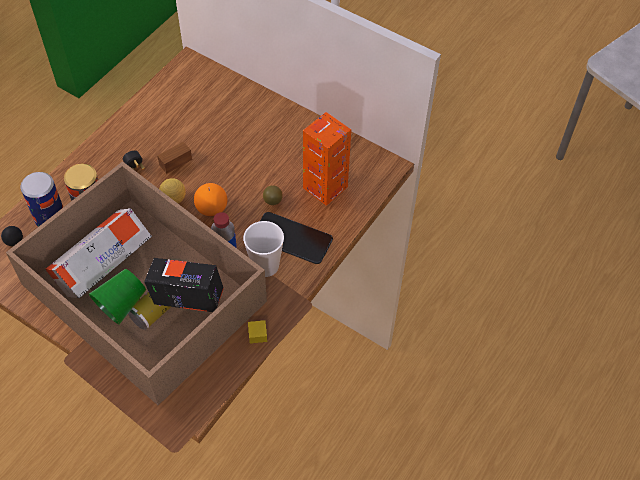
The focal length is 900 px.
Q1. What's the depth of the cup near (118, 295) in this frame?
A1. 170 centimetres.

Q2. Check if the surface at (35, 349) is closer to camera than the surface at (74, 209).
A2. No.

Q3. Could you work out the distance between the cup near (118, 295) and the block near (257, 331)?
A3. 27 centimetres.

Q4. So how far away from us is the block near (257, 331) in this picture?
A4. 176 centimetres.

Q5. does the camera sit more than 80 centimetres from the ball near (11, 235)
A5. Yes.

